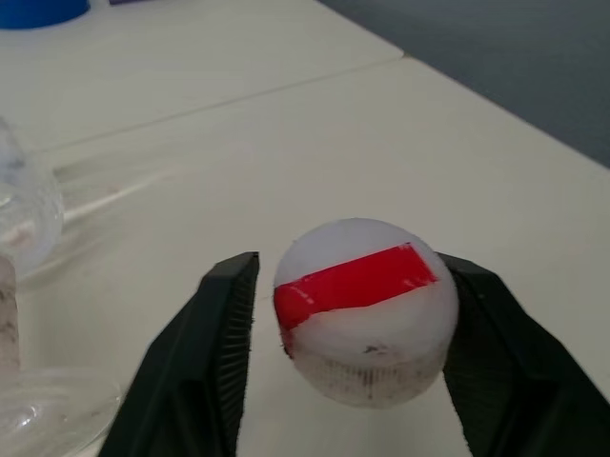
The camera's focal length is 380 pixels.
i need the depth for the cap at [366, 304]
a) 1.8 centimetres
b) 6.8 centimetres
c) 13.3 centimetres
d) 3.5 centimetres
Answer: b) 6.8 centimetres
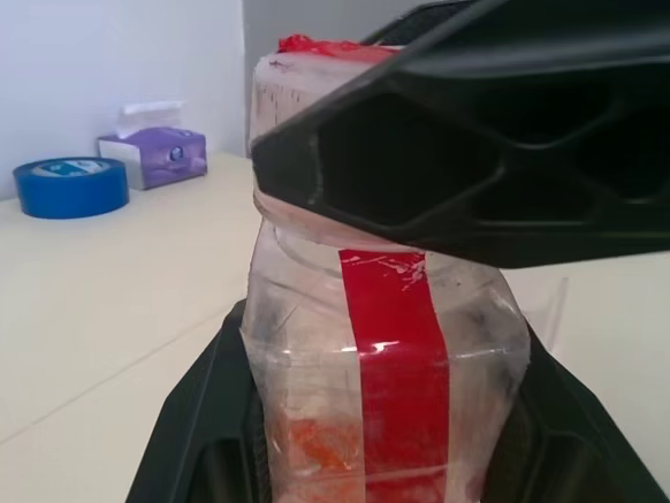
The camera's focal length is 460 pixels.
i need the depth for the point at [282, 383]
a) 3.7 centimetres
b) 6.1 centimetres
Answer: b) 6.1 centimetres
